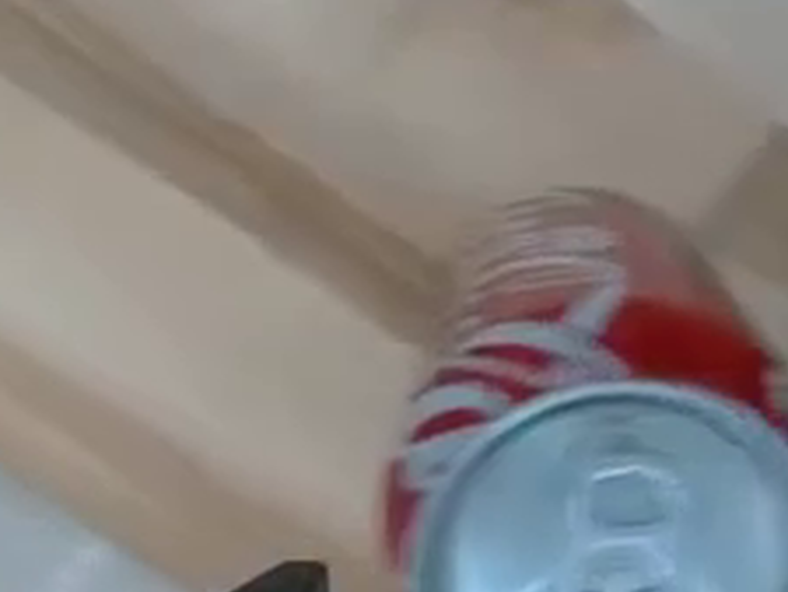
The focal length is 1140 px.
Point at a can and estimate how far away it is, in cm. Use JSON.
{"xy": [614, 485], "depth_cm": 14.0}
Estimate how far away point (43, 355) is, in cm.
26.6
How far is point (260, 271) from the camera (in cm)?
25.8
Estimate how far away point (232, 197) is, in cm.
25.2
